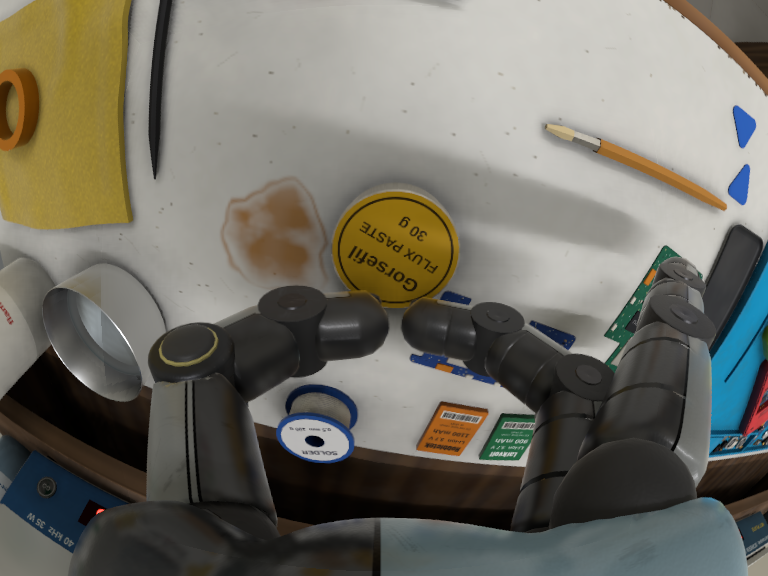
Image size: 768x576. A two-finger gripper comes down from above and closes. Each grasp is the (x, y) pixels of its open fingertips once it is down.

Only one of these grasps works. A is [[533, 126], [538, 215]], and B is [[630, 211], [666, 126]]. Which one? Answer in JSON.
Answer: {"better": "B", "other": "slips"}

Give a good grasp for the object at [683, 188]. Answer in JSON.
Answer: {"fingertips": [[643, 196], [660, 142]]}

